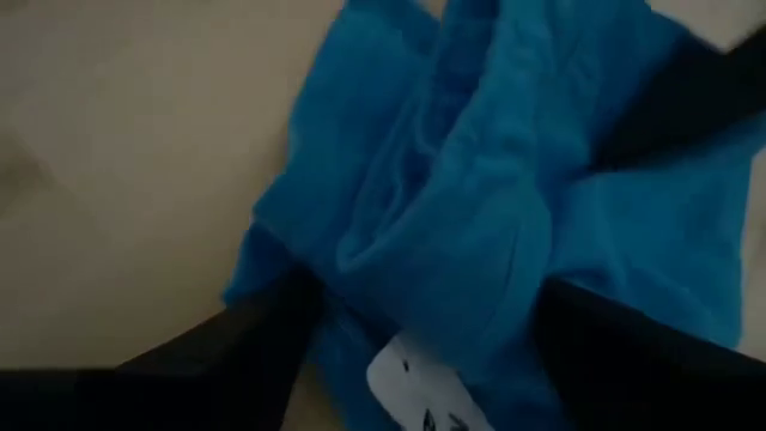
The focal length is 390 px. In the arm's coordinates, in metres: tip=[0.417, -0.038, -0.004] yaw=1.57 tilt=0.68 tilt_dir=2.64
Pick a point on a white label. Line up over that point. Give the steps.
White label: at (413, 383)
Going straight down, the gripper lands at: (422, 287)
Error right in the picture ≈ -0.007 m
Error up in the picture ≈ -0.024 m
Picture right, in the arm's axes = (cos(yaw), sin(yaw)) = (cos(1.57), sin(1.57)) = (0.001, 1.000)
Picture up, in the arm's axes = (-sin(yaw), cos(yaw)) = (-1.000, 0.001)
Move = error right × picture right + error up × picture up = -0.007 × (0.001, 1.000) + (-0.024) × (-1.000, 0.001) = (0.024, -0.007) m
Target = tip + move = (0.417, -0.038) + (0.024, -0.007) = (0.441, -0.045) m
Distance to move = √(0.024² + (-0.007)²) = 0.025 m
Lined up to begin with (within 0.02 m)? 0.025 ≥ 0.02, so no
